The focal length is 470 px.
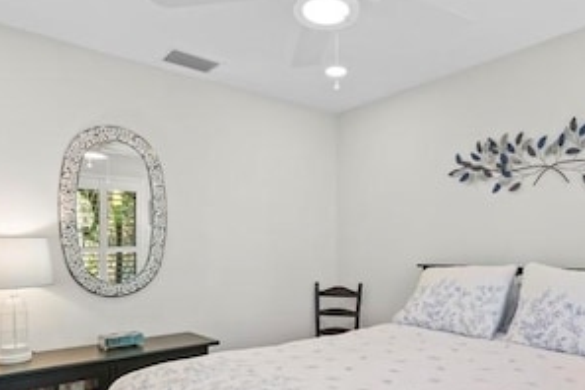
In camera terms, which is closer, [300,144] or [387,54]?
[387,54]

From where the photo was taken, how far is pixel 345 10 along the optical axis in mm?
1809

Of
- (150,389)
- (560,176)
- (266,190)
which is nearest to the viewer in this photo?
(150,389)

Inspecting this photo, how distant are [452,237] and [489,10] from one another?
1483 millimetres

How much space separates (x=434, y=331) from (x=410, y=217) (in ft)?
3.90

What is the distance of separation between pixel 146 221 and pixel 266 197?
1.03 m

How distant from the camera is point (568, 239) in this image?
2.71 m

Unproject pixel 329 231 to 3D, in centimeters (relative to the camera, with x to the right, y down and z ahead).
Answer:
(37, 37, 436)

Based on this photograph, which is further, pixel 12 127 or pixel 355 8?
pixel 12 127

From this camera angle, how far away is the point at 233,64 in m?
3.44

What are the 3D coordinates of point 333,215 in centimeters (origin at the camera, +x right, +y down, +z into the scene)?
(41, 23, 441)

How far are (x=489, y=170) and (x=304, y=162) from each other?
5.35 ft

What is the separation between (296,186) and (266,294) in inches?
38.4

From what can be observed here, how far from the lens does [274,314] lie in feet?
12.8

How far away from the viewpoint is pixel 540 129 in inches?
115

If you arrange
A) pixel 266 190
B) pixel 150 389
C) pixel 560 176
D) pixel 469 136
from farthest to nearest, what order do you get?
1. pixel 266 190
2. pixel 469 136
3. pixel 560 176
4. pixel 150 389

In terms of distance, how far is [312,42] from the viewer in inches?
93.8

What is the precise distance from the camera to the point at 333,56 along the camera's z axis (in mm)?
3227

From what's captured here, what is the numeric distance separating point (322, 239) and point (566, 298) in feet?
7.65

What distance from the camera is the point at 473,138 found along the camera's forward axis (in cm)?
331

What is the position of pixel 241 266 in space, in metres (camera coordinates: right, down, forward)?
(-0.38, 0.60, 3.75)

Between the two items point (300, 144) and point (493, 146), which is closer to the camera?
point (493, 146)

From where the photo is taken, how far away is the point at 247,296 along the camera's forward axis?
376 centimetres
